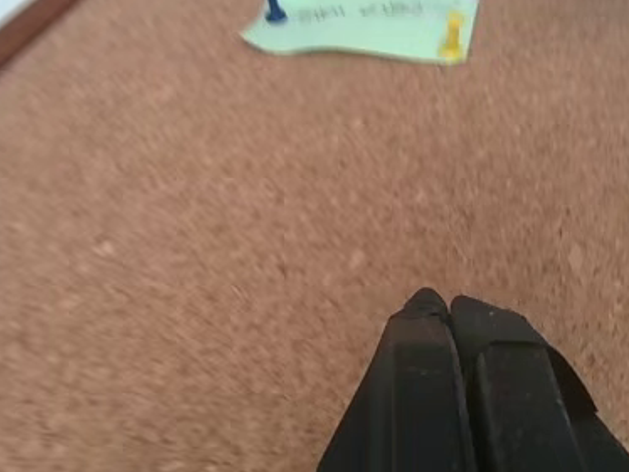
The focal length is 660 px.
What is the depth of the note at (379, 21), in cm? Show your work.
Real size ≈ 6.6 cm
Opposite edges: (284, 11), (471, 31)
Apparent size = √((471 - 284)² + (31 - 11)²) = 188 px
Distance = focal length × real size / apparent size = 660 × 6.6 / 188 = 23.2 cm
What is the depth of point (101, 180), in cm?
17.4
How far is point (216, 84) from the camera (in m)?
0.203
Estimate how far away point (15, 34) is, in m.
0.229
